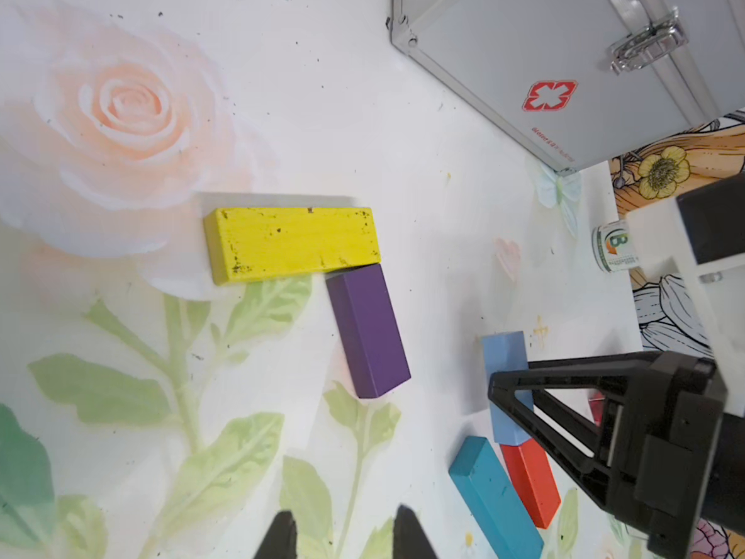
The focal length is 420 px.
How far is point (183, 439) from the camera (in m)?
0.16
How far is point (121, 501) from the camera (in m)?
0.15
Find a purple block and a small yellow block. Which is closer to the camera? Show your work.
Purple block: pixel (359, 296), depth ≈ 21.5 cm
Small yellow block: pixel (263, 243), depth ≈ 18.4 cm
Compare the depths: 18.4 < 21.5
Closer: small yellow block
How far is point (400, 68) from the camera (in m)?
0.29
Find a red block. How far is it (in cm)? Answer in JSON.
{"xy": [527, 461], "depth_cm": 28.9}
